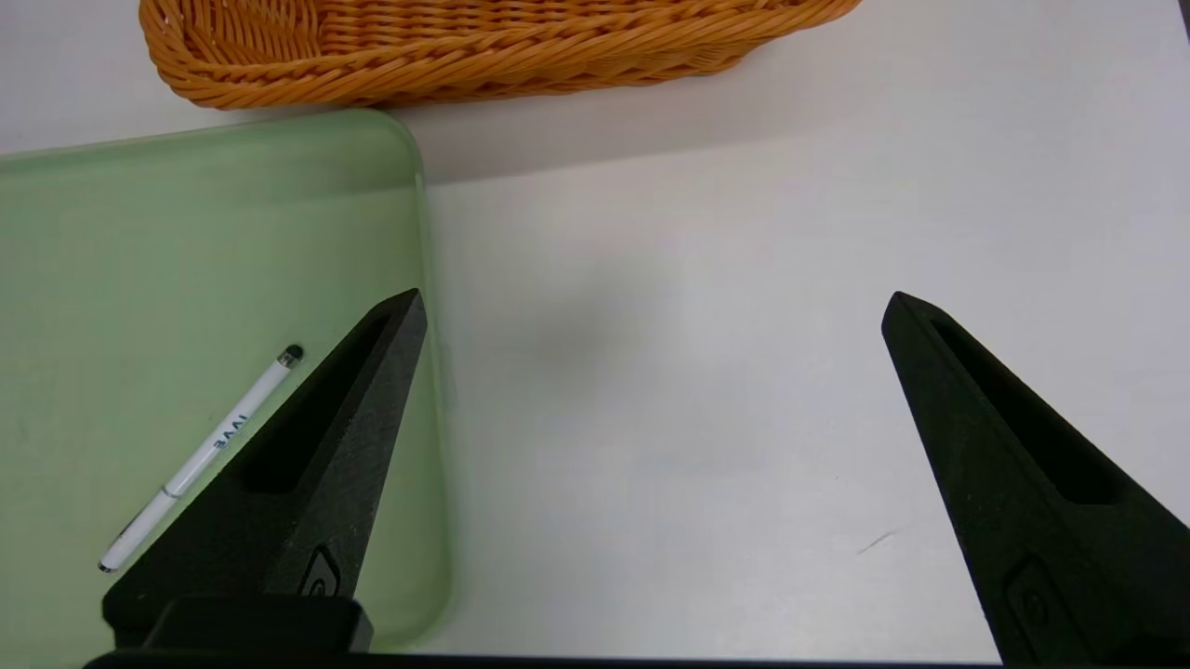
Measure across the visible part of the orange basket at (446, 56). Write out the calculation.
Actual size ≈ 26.7 cm
Opposite edges: (150, 54), (747, 54)
Size in pixels = 747 − 150 = 597 px
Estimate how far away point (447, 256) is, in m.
0.31
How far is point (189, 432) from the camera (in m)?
0.30
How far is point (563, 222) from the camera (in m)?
0.32
